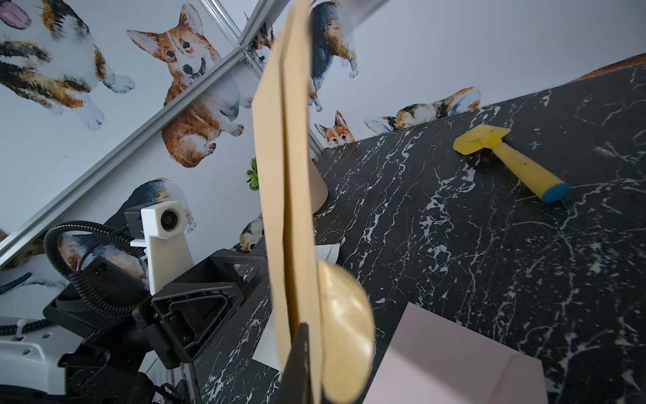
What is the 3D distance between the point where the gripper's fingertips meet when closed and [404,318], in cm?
23.0

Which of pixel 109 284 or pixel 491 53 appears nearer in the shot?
pixel 109 284

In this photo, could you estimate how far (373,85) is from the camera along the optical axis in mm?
586

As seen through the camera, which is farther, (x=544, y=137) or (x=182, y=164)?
(x=182, y=164)

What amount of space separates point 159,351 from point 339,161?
0.601m

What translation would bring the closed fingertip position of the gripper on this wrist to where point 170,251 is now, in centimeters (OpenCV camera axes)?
(-14.2, -0.8, 12.8)

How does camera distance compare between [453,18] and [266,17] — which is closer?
[453,18]

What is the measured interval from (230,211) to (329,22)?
55.7cm

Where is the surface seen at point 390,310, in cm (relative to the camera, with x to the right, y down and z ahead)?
(10.2, 13.0, 29.8)

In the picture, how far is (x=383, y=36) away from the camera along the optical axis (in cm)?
49.2

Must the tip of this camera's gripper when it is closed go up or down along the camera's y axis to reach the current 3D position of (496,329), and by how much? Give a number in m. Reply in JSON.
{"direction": "down", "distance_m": 0.063}

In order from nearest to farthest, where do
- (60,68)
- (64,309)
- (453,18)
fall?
(64,309) < (453,18) < (60,68)

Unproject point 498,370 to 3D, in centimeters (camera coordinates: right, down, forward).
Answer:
(16.4, 13.6, 19.9)

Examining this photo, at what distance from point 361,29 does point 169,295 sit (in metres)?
0.590

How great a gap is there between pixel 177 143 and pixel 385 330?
67.3 centimetres

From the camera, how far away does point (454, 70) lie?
1.506 ft

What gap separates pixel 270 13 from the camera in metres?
0.614

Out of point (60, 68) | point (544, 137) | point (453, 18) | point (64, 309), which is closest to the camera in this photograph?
point (64, 309)

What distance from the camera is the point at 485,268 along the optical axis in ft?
0.847

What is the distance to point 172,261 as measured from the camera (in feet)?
0.731

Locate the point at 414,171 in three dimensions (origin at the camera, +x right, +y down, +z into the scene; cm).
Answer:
(19.9, -6.0, 44.3)

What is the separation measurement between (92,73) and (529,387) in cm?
90.9

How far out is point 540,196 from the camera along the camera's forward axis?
25.7 cm

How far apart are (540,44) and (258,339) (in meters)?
0.675

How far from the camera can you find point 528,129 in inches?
13.43

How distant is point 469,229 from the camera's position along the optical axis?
30.0 centimetres

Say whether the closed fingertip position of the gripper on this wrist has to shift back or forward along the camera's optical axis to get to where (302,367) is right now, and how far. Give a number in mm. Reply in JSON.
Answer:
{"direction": "back", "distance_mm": 24}
